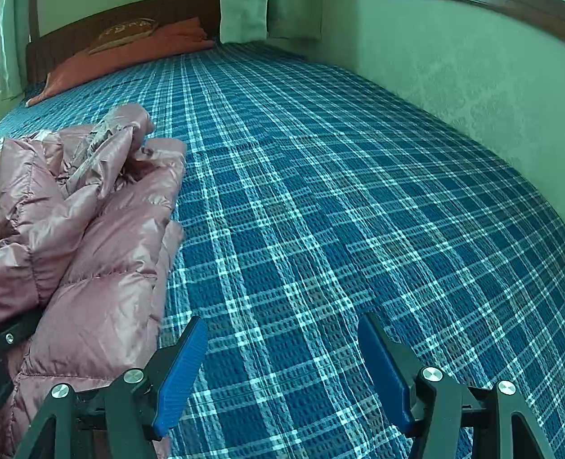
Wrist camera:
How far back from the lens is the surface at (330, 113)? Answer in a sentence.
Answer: It's roughly 15.7 in from the lens.
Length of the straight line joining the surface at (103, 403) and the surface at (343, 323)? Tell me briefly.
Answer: Around 5.4 in, point to point.
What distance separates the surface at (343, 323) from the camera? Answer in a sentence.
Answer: It's 6.2 in away.
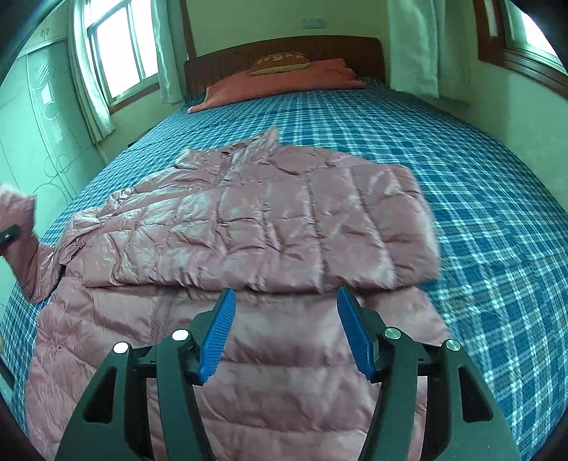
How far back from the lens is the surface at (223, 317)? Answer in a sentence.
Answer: It's roughly 3.7 in from the lens.
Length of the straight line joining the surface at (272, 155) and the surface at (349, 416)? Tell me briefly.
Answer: Around 13.6 in, point to point.
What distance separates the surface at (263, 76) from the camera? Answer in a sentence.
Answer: It's 37.6 in away.
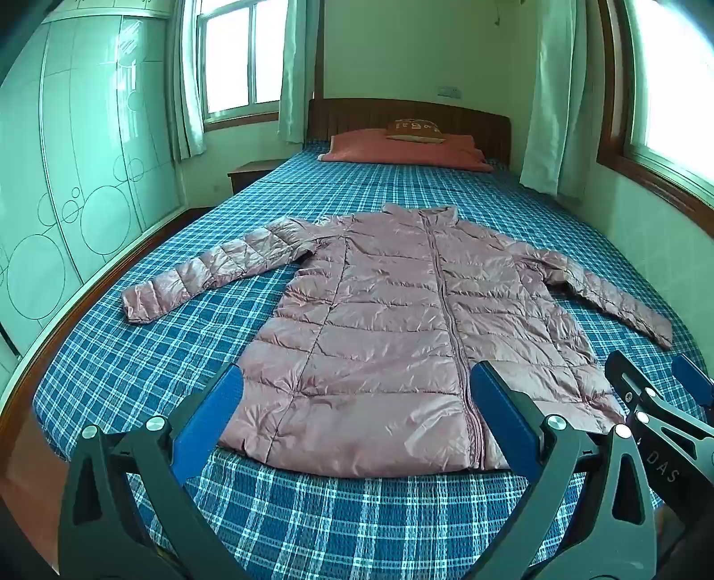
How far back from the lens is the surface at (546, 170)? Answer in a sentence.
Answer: It's roughly 31.2 in from the lens.
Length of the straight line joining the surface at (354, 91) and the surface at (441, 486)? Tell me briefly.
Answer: Around 83.8 in, point to point.
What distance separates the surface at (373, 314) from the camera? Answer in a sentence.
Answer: It's 15.3 in away.
